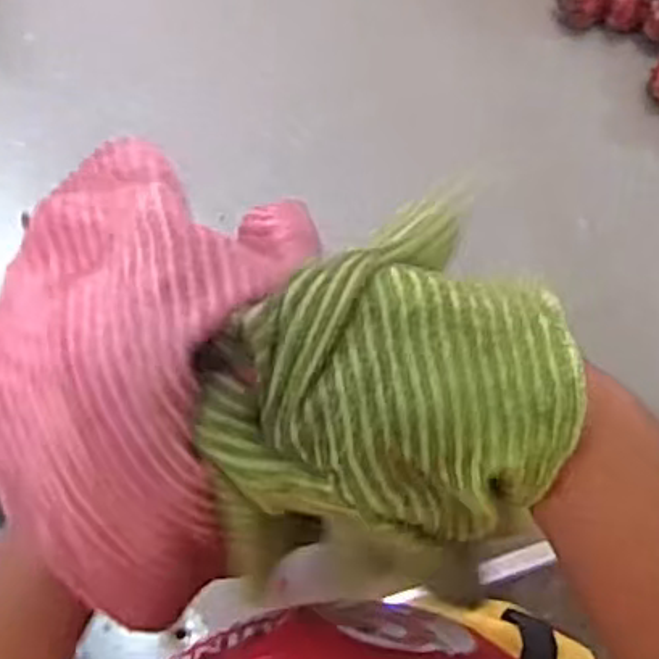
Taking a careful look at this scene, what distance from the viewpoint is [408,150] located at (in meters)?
0.856

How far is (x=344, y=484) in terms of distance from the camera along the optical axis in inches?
15.01

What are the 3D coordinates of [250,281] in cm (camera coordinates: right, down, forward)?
(-3.1, -1.9, 39.6)

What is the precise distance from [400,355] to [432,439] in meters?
0.035

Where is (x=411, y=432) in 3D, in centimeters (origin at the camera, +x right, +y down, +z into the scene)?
(3.2, 4.0, 37.2)

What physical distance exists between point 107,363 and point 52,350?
0.030 metres

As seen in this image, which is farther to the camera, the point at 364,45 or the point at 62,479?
the point at 364,45

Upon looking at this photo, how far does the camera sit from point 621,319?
832 millimetres

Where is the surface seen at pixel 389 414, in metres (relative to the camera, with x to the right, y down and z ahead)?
(0.023, 0.033, 0.372)

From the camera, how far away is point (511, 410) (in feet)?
1.229

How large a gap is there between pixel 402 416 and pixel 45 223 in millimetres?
201

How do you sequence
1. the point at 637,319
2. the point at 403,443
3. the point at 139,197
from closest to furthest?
the point at 403,443
the point at 139,197
the point at 637,319

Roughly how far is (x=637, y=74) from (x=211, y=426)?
573mm

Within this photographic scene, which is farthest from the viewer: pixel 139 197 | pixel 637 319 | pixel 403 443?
pixel 637 319

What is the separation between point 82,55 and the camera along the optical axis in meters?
0.854

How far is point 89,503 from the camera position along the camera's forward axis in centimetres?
39.7

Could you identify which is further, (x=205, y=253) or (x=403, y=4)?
(x=403, y=4)

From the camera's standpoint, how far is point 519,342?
0.385 meters

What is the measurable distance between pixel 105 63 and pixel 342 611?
55.2 cm

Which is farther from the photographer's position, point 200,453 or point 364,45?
point 364,45

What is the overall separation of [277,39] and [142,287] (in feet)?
1.742

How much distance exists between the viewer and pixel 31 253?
1.509 ft

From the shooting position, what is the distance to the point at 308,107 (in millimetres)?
868
